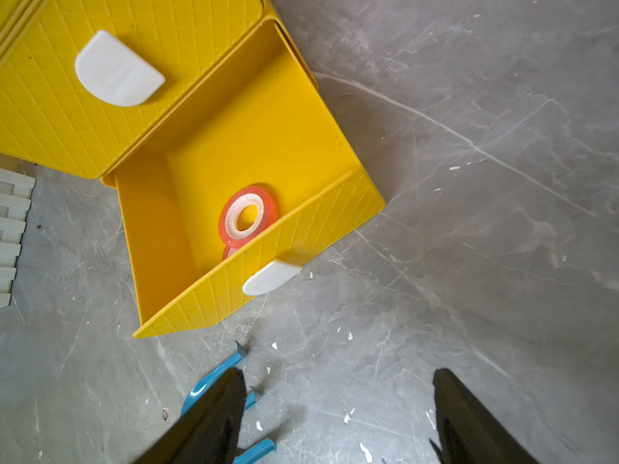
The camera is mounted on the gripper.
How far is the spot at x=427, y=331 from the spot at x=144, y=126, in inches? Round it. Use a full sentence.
As the crow flies, the spot at x=427, y=331 to the spot at x=144, y=126 is 10 in.

